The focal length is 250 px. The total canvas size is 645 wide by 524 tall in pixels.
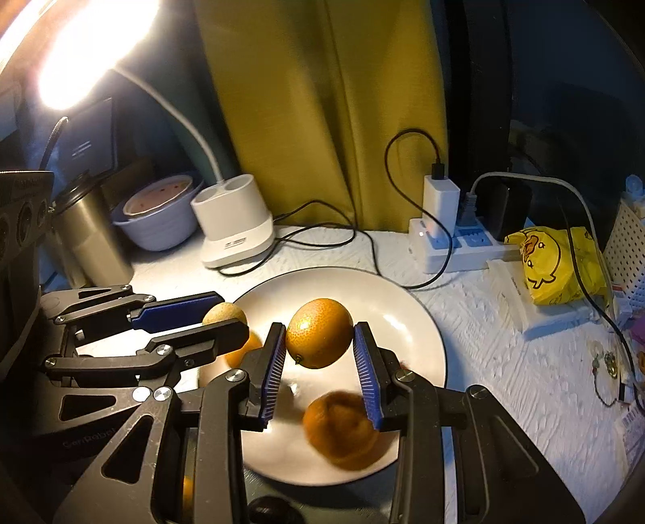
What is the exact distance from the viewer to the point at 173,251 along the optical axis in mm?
333

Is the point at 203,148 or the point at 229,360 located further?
the point at 203,148

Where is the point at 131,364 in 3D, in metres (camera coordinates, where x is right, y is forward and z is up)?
(-0.076, 0.073, -0.041)

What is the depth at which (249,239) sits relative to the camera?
29.8 centimetres

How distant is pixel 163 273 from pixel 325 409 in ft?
0.950

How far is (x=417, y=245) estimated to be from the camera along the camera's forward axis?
0.860 feet

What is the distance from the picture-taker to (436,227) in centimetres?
24.0

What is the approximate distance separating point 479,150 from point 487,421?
0.314 m

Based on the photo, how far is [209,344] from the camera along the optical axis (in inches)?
4.35

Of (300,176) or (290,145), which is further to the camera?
(300,176)

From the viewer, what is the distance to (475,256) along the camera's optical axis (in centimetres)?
22.7

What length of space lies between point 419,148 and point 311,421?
0.835 feet

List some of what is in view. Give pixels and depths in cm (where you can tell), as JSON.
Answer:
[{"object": "white plate", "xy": [407, 319], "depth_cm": 18.3}, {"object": "lilac bowl", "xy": [157, 218], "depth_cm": 26.7}, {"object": "yellow duck bag", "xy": [552, 262]}, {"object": "steel cup", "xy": [93, 238]}]

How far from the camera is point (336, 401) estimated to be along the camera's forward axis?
0.120 m

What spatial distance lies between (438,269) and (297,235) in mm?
183

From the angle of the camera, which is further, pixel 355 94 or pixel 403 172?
pixel 403 172

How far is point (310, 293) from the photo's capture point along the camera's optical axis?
8.84 inches

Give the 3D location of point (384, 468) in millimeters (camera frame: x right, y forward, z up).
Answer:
(35, 96, -110)
